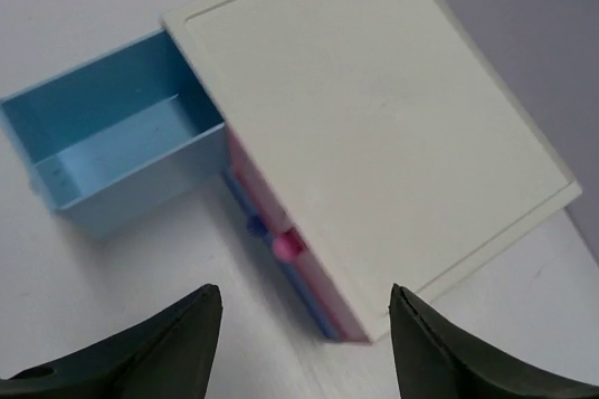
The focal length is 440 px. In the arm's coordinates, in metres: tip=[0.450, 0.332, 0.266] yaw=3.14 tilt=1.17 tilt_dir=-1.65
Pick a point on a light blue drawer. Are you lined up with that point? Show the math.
Light blue drawer: pixel (117, 134)
Spot straight below the gripper: (264, 339)
Gap right in the image ≈ -0.116 m
Gap up in the image ≈ 0.137 m
Image right, in the arm's axes = (cos(yaw), sin(yaw)) = (cos(3.14), sin(3.14)) = (-1.000, 0.002)
Image up, in the arm's axes = (-sin(yaw), cos(yaw)) = (-0.002, -1.000)
Move = gap right × image right + gap up × image up = -0.116 × (-1.000, 0.002) + 0.137 × (-0.002, -1.000) = (0.116, -0.137) m
New position = tip + move = (0.450, 0.332) + (0.116, -0.137) = (0.566, 0.195) m
Distance to move = √(0.116² + (-0.137)²) = 0.180 m
Lined up (within 0.02 m)? 0.180 ≥ 0.02, so no
